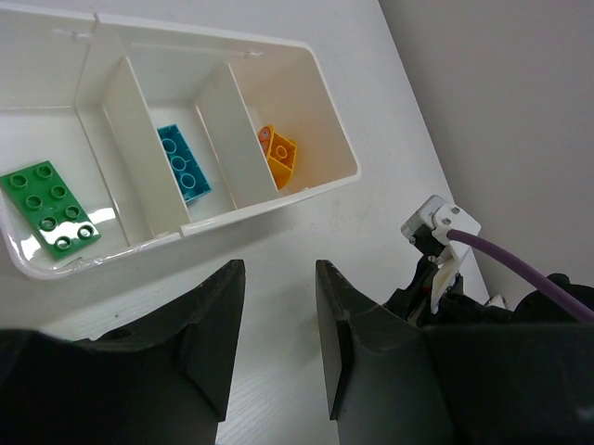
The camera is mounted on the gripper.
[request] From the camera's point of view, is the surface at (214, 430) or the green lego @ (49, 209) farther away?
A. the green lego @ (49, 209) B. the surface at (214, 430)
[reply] A
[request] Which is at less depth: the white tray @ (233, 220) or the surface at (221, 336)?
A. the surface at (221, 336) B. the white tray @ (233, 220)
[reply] A
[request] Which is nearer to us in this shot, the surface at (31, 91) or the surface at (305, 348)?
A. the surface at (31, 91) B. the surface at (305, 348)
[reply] A
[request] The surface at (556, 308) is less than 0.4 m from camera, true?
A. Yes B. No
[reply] A
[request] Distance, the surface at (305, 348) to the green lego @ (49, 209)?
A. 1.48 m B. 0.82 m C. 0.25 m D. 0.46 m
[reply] C
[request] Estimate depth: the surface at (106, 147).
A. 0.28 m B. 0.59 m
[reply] A
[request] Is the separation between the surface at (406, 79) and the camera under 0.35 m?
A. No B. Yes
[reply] A
